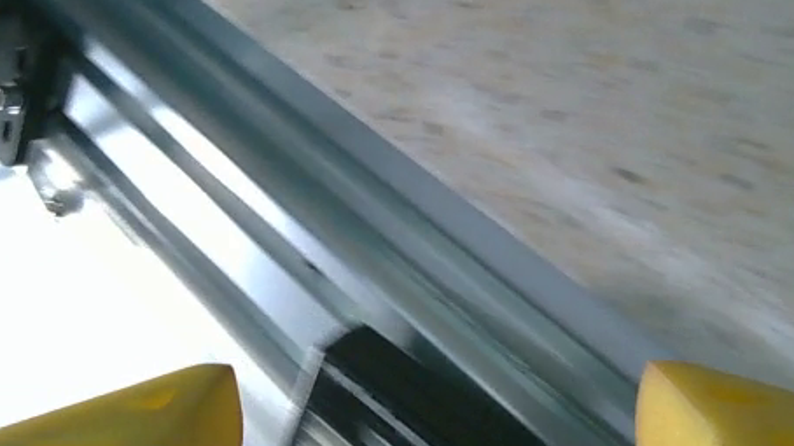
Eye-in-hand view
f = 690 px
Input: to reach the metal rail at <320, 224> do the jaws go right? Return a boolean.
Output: False
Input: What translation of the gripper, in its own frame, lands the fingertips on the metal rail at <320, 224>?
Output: Left 3.5 cm; down 4.6 cm; forward 11.4 cm
